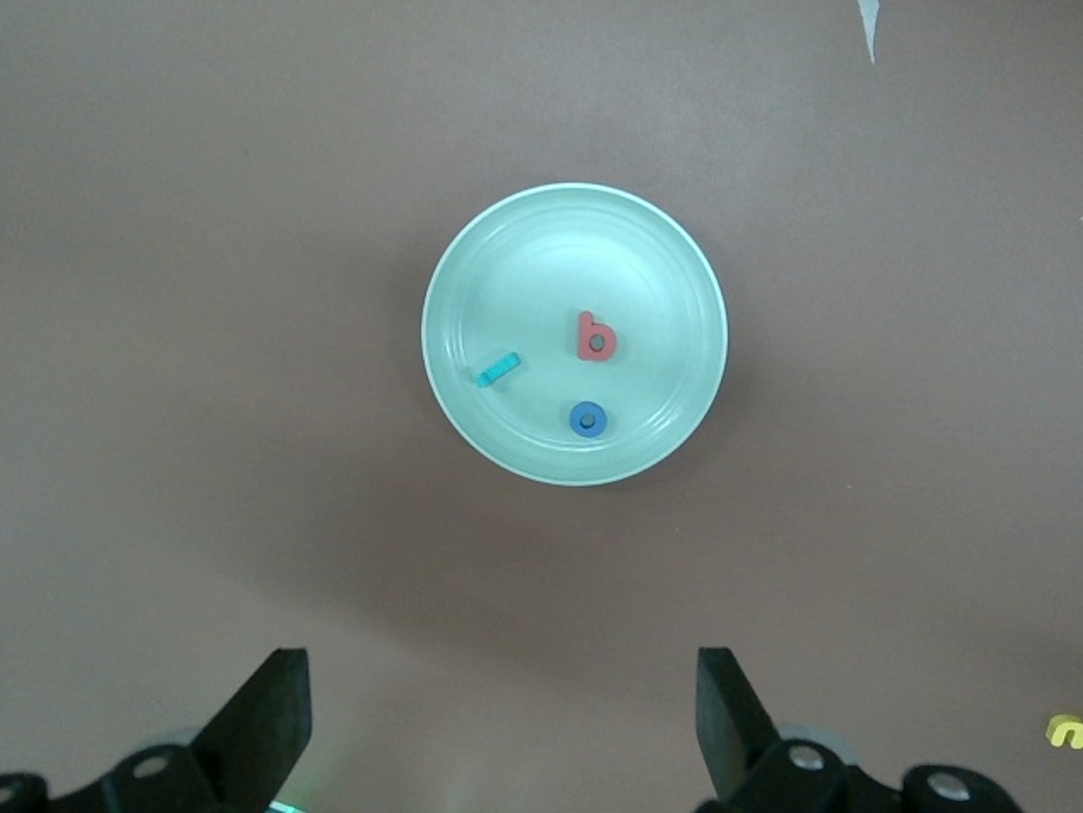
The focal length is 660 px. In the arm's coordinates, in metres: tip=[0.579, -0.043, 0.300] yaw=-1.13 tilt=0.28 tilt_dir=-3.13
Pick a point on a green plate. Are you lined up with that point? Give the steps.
Green plate: pixel (562, 253)
Going straight down, the gripper lands at: (581, 357)
Offset right in the picture ≈ -0.013 m
Offset up in the picture ≈ 0.069 m
Picture right, in the arm's axes = (cos(yaw), sin(yaw)) = (cos(-1.13), sin(-1.13)) = (0.427, -0.904)
Picture up, in the arm's axes = (-sin(yaw), cos(yaw)) = (0.904, 0.427)
Move = offset right * picture right + offset up * picture up = -0.013 * (0.427, -0.904) + 0.069 * (0.904, 0.427) = (0.057, 0.041) m
Target = tip + move = (0.579, -0.043) + (0.057, 0.041) = (0.636, -0.002) m
Length of the move = sqrt(0.057^2 + 0.041^2) = 0.070 m
Lined up (within 0.02 m)? 0.070 >= 0.02, so no
